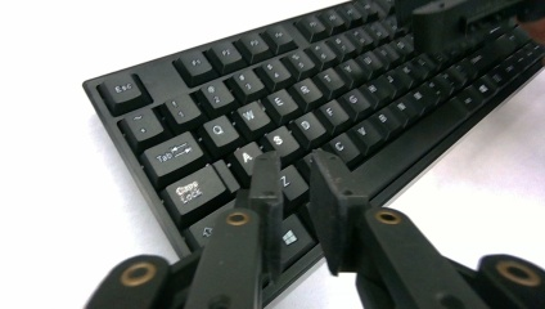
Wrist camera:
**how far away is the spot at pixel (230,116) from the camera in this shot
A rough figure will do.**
6 inches

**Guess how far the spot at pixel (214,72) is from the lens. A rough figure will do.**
6 inches

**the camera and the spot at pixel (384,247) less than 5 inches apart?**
Yes

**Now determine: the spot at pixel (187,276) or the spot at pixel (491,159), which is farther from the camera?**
The spot at pixel (491,159)

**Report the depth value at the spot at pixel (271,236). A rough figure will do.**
3 inches

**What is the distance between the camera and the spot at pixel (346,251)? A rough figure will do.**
3 inches

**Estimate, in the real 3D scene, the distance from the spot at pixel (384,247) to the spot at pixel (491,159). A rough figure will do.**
8 inches

